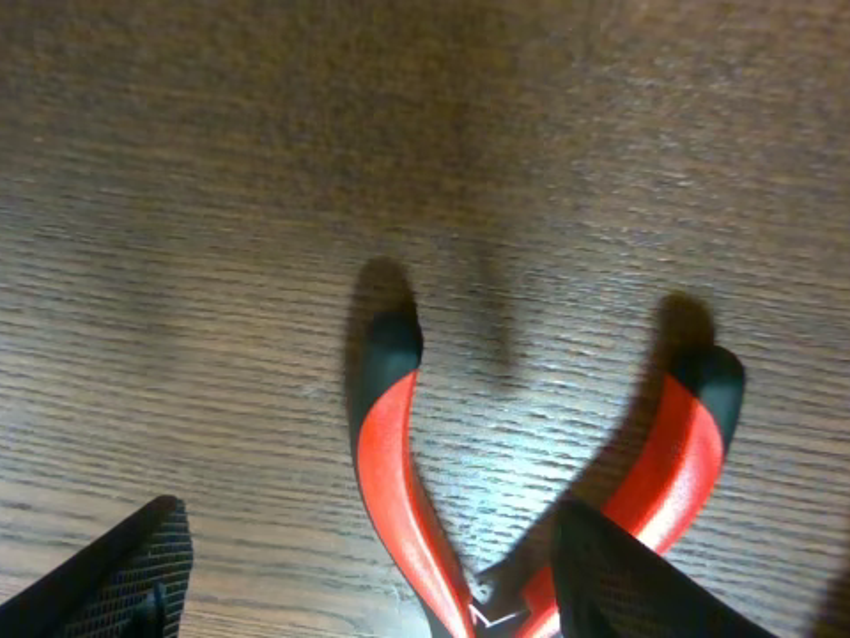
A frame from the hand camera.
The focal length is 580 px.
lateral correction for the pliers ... Right
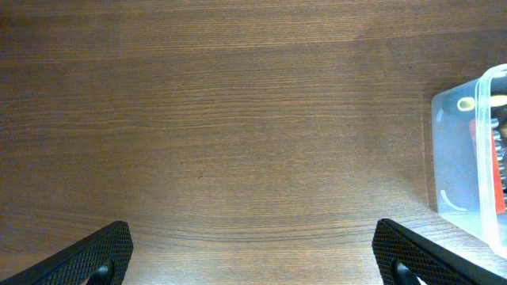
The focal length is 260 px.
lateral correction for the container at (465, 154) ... Right
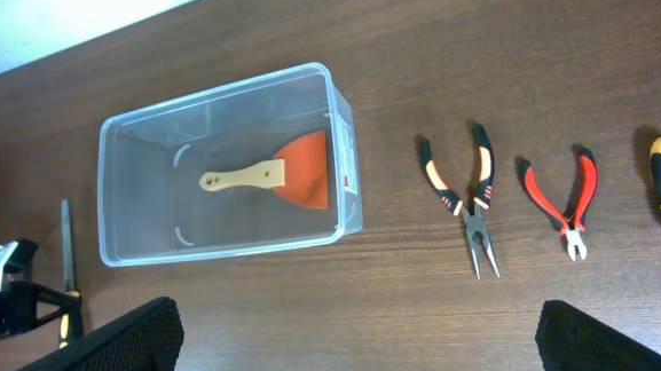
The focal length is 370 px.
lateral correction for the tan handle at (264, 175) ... Left
